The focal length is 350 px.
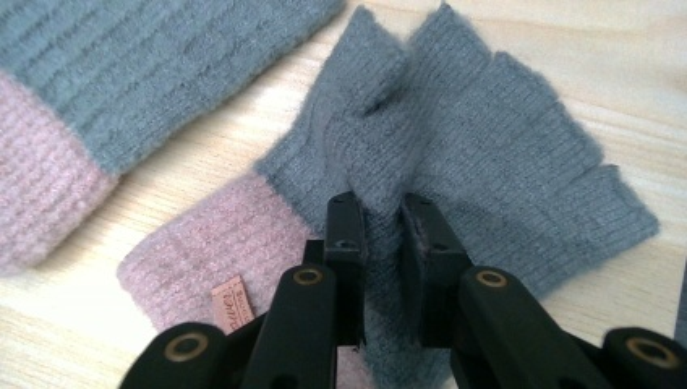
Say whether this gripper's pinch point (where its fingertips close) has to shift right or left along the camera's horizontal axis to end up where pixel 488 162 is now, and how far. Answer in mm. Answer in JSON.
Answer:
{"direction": "right", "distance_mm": 30}

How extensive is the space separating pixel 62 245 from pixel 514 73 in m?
0.16

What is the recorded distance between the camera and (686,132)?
11.1 cm

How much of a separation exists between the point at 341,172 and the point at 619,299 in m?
0.09

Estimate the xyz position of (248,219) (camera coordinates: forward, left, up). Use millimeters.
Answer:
(116, 31, -8)

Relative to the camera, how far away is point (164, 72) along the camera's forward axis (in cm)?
11.8

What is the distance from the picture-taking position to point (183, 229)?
11.6 cm

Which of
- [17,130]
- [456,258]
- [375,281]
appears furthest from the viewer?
[17,130]

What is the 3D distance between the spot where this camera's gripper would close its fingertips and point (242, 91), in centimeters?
6.5

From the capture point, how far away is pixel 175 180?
0.12 m

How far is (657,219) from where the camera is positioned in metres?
0.10

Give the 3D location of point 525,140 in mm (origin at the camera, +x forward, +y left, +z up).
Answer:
(95, -50, 15)

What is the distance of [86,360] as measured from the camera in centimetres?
11.9

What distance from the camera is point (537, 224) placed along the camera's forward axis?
91mm

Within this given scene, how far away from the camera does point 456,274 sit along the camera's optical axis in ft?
0.23

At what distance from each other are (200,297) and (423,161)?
0.08 m

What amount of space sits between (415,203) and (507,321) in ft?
0.13

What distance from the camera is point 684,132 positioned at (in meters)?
0.11

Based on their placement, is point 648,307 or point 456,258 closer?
point 456,258

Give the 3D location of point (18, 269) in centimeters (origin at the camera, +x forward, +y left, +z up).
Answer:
(11.4, 10.6, -2.5)

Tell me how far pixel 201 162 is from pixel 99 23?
6.1 cm

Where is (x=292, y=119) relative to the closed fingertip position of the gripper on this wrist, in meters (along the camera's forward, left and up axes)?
(0.011, 0.027, 0.033)

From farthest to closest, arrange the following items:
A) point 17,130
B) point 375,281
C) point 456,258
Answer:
point 17,130, point 375,281, point 456,258

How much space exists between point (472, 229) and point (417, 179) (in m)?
0.02

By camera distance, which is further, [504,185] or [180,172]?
[180,172]

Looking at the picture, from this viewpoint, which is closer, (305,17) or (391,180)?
(391,180)

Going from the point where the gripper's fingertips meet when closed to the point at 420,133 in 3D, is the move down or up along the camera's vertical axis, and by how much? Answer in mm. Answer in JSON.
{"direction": "up", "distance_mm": 23}
